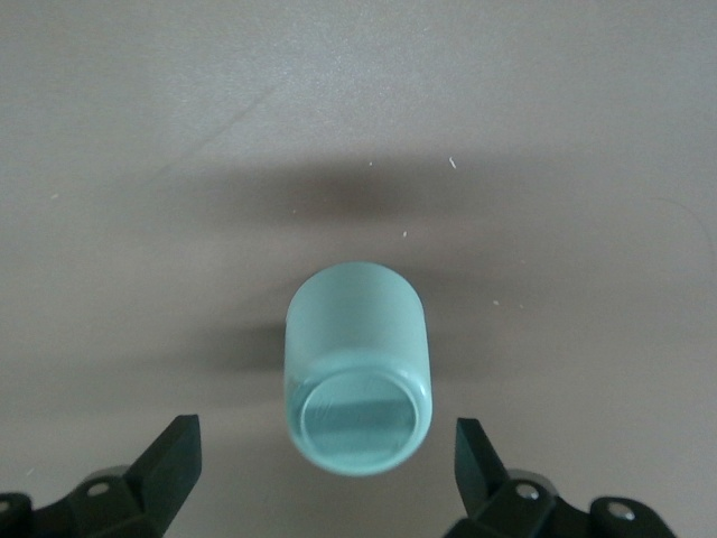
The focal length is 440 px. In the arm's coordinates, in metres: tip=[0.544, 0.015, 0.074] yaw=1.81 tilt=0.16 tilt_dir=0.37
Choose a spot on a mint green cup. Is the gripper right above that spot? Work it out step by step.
Mint green cup: at (356, 372)
Where the gripper would land: (332, 428)
Gap right in the image ~ 0.009 m
Gap up in the image ~ 0.028 m
Image right, in the arm's axes = (cos(yaw), sin(yaw)) = (cos(1.81), sin(1.81)) = (-0.237, 0.972)
Image up, in the arm's axes = (-sin(yaw), cos(yaw)) = (-0.972, -0.237)
Move = gap right * image right + gap up * image up = 0.009 * (-0.237, 0.972) + 0.028 * (-0.972, -0.237) = (-0.029, 0.002) m
Goal = tip + move = (0.544, 0.015) + (-0.029, 0.002) = (0.515, 0.017) m
Distance to move = sqrt((-0.029)**2 + 0.002**2) = 0.029 m
Lined up (within 0.02 m)? 0.029 >= 0.02, so no
